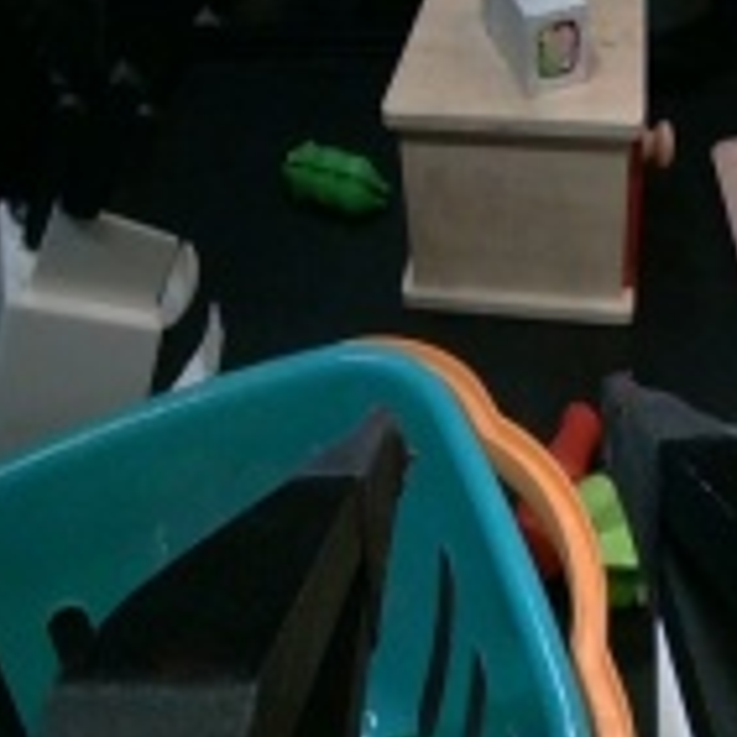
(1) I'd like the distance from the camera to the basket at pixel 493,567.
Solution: approximately 27.1 cm
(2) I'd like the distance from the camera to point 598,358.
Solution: approximately 54.1 cm
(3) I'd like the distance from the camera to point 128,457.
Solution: approximately 32.3 cm
